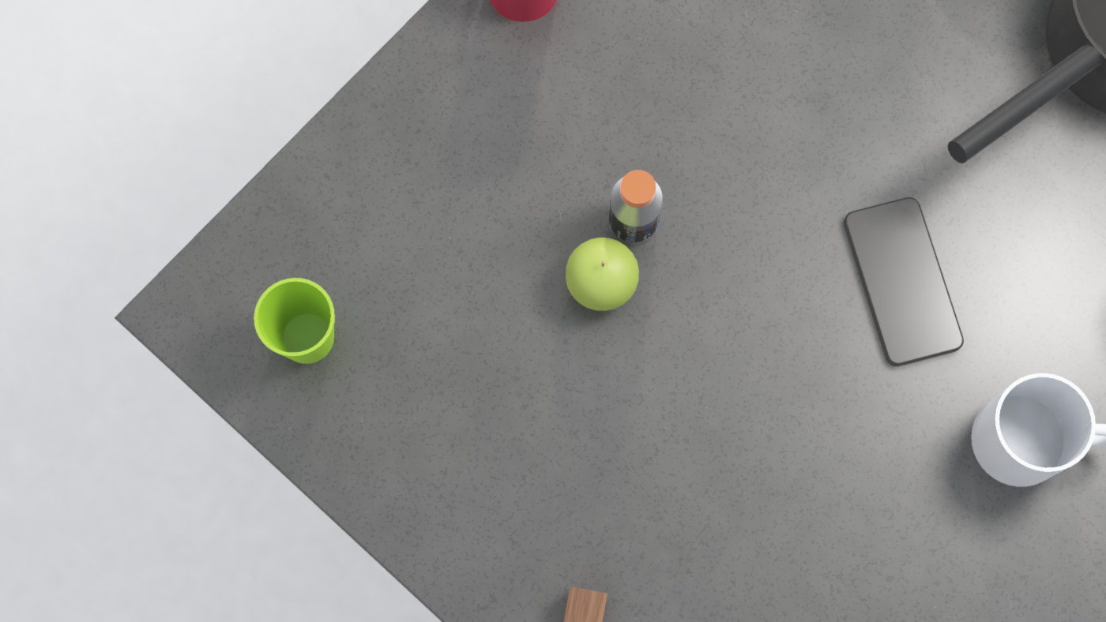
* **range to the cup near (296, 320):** 156 cm
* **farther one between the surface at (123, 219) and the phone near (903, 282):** the surface at (123, 219)
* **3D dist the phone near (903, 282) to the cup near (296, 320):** 54 cm
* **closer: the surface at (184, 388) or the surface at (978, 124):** the surface at (978, 124)
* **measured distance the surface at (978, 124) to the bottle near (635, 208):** 30 cm
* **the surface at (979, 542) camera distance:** 152 cm
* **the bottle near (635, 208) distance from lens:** 150 cm
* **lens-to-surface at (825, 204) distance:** 159 cm
